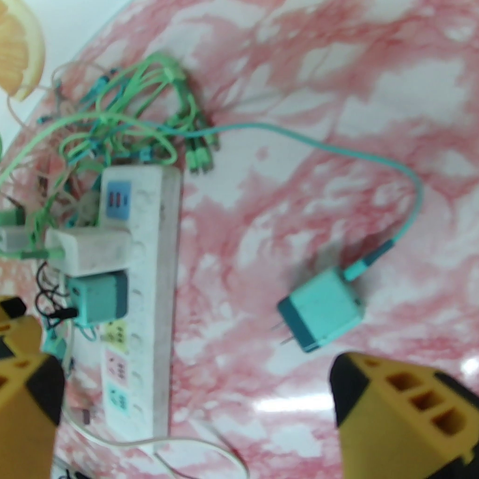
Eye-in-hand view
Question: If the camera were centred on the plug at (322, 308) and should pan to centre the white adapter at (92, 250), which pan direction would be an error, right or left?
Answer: right

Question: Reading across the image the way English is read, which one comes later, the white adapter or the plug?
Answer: the plug

